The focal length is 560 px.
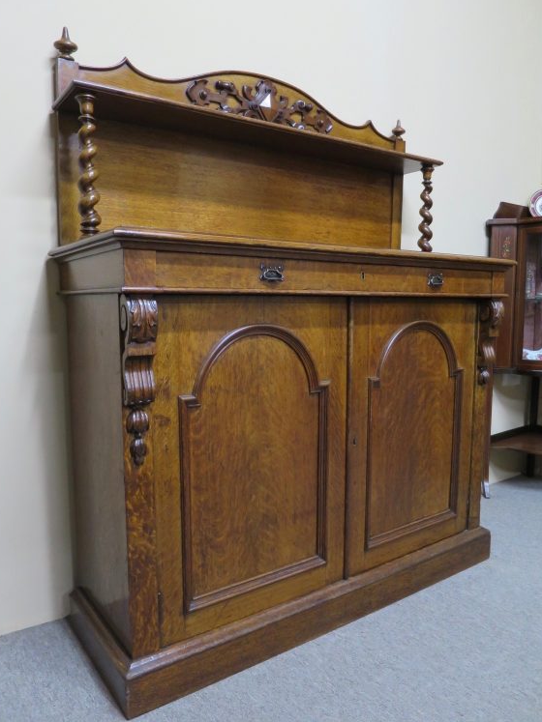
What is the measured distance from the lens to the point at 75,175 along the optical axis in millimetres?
1606

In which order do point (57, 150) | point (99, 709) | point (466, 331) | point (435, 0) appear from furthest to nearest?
point (435, 0) → point (466, 331) → point (57, 150) → point (99, 709)

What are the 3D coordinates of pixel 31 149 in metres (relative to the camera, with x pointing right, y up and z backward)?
(-0.67, 0.59, -1.57)

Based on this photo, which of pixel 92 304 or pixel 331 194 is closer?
pixel 92 304

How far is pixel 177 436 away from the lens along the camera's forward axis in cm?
135

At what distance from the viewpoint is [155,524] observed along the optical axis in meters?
1.33

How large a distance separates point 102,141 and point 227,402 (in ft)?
2.79

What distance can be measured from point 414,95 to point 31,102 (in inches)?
62.7

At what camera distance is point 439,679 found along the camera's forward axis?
1.45 meters

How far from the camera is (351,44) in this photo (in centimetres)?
220

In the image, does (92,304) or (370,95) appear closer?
(92,304)

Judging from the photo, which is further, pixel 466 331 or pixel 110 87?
pixel 466 331

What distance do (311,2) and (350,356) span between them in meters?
1.39

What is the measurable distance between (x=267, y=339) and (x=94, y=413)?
50 centimetres

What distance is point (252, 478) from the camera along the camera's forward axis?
1.49 meters

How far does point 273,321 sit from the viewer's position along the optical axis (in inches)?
58.3

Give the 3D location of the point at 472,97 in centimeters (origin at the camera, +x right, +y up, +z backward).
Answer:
(95, 124, -263)

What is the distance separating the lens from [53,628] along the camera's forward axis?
167 cm

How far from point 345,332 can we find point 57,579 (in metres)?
1.16

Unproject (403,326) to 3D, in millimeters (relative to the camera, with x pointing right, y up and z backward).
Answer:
(417, 110, -1763)

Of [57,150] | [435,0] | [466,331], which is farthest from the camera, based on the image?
[435,0]

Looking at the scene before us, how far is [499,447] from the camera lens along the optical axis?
9.24 ft

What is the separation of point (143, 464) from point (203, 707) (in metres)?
0.61
